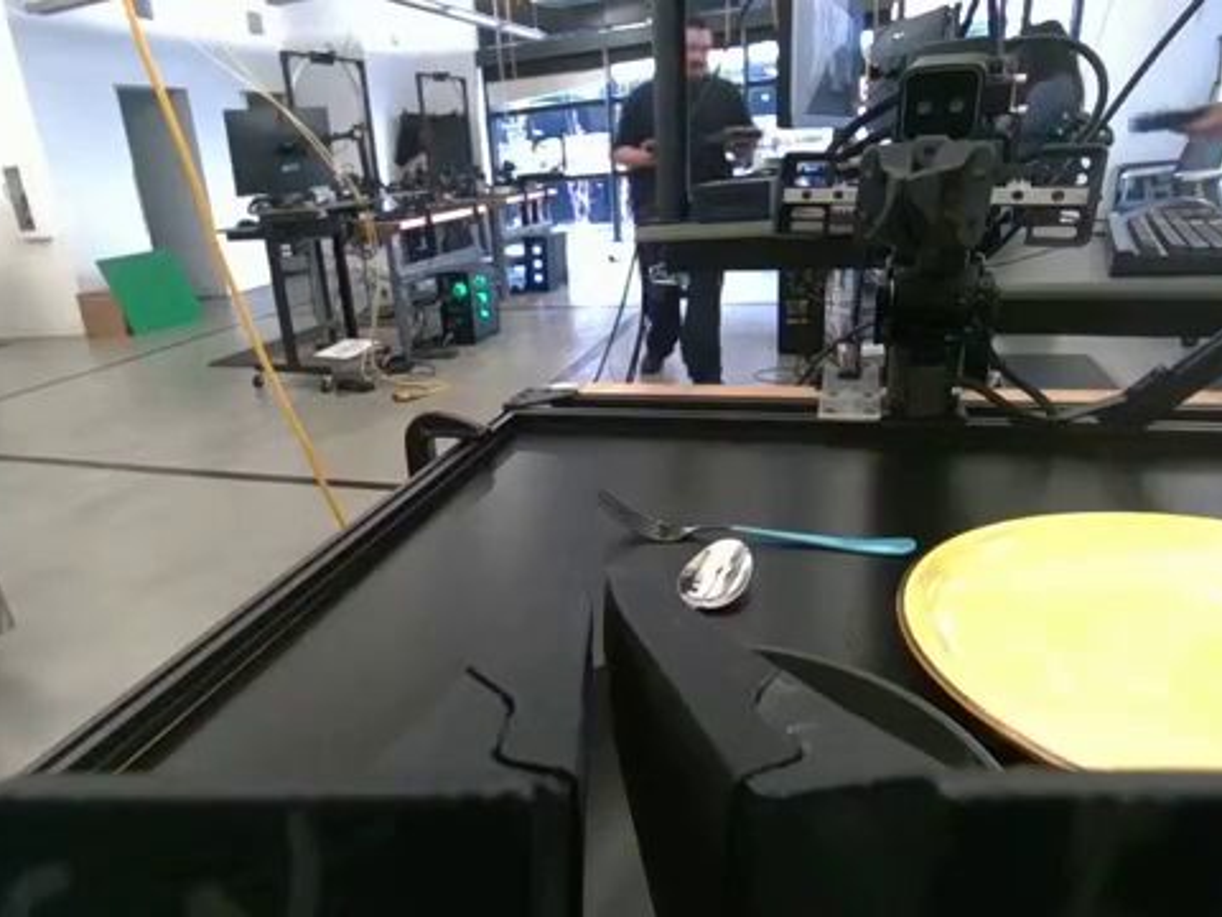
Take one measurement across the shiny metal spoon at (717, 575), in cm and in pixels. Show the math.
Physical size ≈ 3.7 cm
Endpoints: (697, 555), (740, 598)
Apparent size = √((740 − 697)² + (598 − 555)²) = 61 px
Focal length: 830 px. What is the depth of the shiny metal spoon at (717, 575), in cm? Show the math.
Depth = focal length × physical size / apparent size = 830 × 3.7 / 61 = 50.3 cm
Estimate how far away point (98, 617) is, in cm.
227.0
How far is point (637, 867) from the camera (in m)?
0.299
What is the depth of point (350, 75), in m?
4.773
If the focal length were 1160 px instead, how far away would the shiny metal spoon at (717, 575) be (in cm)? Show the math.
Depth = focal length × physical size / apparent size = 1160 × 3.7 / 61 = 70.4 cm
